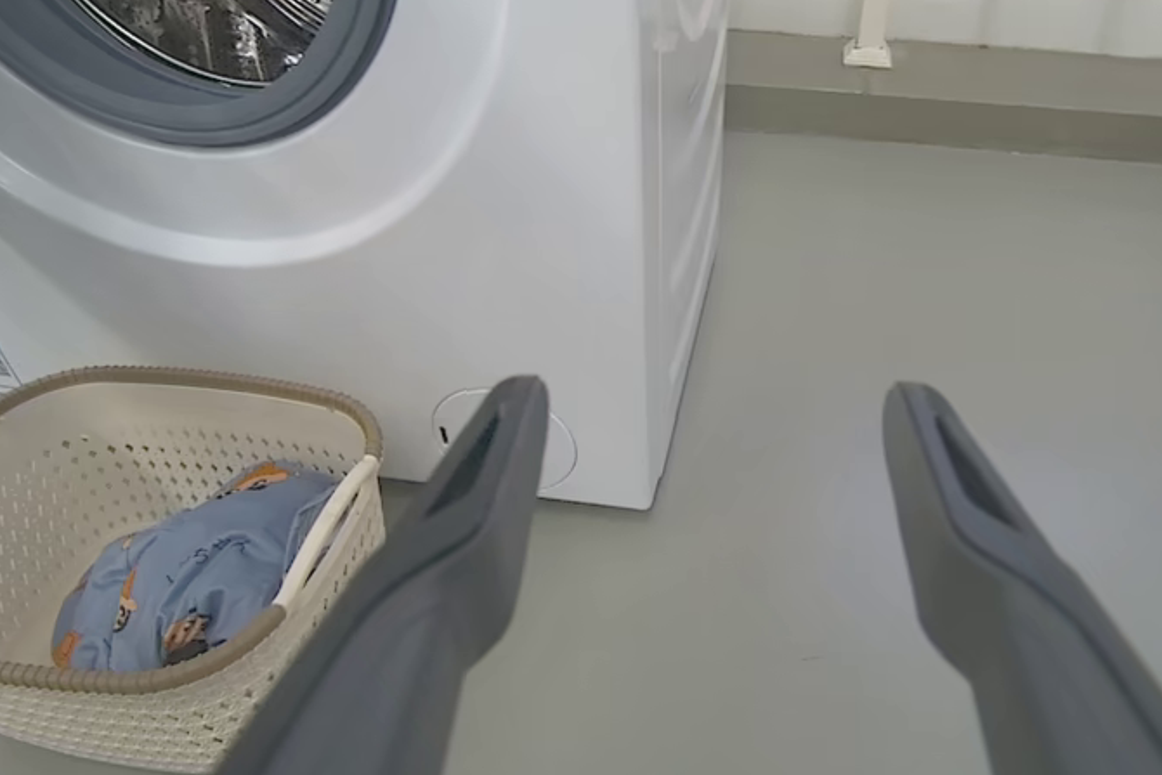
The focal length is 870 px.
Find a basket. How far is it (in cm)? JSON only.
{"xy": [106, 449], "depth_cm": 60.6}
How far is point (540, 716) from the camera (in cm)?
52.1
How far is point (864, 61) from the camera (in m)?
1.250
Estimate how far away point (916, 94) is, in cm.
118.2
